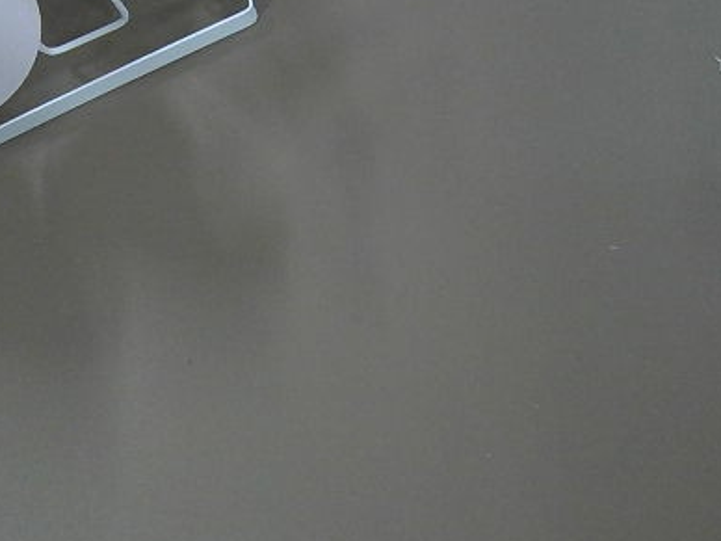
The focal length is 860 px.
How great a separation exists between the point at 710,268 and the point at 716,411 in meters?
0.06

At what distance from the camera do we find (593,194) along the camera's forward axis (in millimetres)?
403

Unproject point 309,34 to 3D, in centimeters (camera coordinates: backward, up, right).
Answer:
(-42.4, 11.7, -2.5)

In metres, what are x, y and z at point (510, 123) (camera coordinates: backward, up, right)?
(-0.411, 0.071, 0.072)

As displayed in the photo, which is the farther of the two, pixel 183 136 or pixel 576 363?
pixel 183 136

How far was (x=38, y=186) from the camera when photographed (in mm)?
421

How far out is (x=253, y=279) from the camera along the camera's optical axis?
40.7 cm

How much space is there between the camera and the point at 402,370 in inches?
15.58

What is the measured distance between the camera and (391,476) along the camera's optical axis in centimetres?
38.9

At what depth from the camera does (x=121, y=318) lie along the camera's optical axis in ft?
1.34

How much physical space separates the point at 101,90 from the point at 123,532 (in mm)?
208

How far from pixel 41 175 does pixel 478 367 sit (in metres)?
0.23

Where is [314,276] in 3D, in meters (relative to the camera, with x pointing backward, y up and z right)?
(-0.405, -0.002, -0.021)

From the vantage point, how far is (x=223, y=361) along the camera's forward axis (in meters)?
0.40

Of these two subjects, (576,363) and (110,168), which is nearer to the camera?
(576,363)

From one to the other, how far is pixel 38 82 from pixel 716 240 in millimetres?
335

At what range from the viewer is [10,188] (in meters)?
0.42

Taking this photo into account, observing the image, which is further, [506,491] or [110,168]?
[110,168]

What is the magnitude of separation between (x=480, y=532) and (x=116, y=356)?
0.598ft

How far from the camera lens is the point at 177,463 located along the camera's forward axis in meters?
0.40

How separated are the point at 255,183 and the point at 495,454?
16.7 cm
